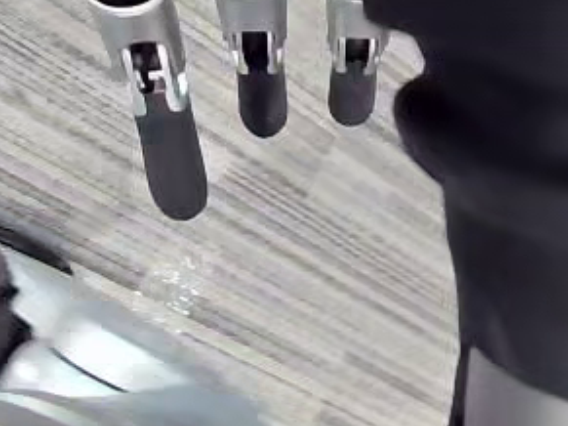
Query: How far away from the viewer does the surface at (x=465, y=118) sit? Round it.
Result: It's roughly 6 cm from the lens.
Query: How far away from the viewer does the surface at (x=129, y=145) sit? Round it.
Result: It's roughly 59 cm from the lens.
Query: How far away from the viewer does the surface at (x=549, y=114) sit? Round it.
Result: It's roughly 5 cm from the lens.
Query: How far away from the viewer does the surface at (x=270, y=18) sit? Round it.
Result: It's roughly 15 cm from the lens.
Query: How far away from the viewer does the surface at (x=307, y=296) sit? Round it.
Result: It's roughly 65 cm from the lens.
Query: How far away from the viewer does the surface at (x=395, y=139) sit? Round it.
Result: It's roughly 68 cm from the lens.
